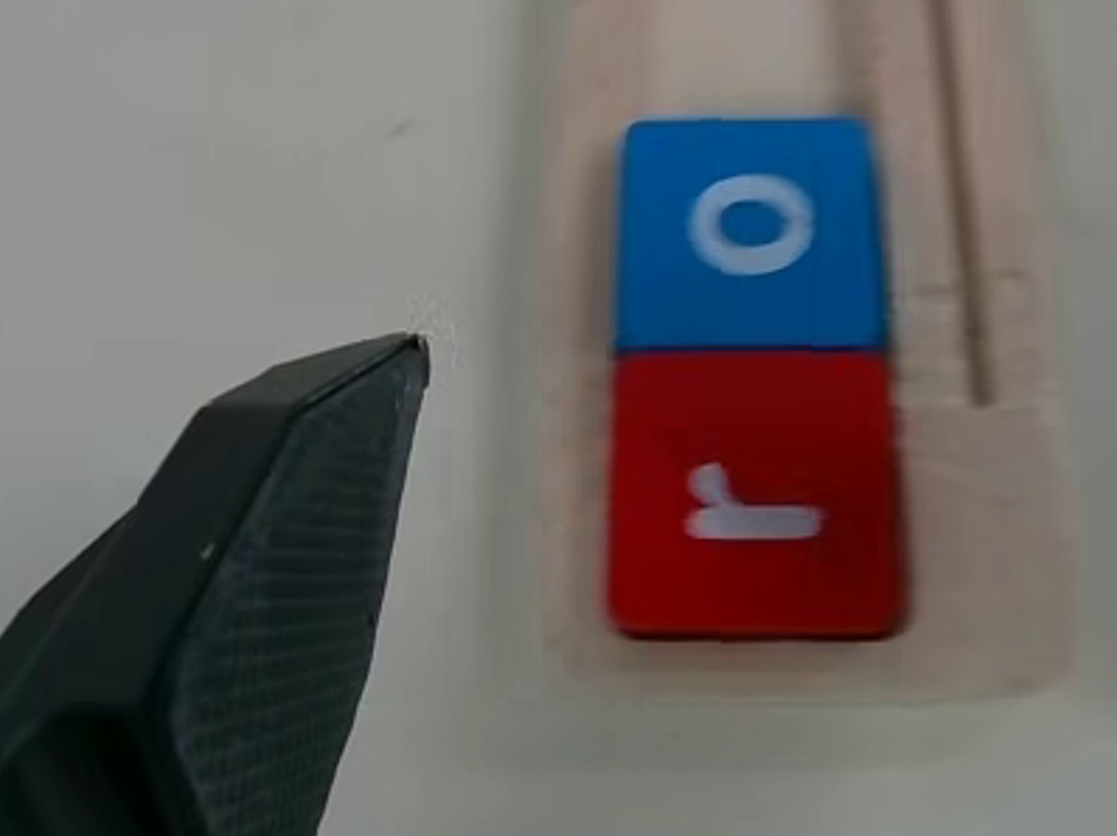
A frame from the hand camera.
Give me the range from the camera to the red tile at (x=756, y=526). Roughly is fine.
About 12cm.
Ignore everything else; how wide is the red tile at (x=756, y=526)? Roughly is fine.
About 3cm.
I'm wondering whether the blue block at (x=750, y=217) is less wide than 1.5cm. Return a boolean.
False
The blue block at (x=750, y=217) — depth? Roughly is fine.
About 14cm.
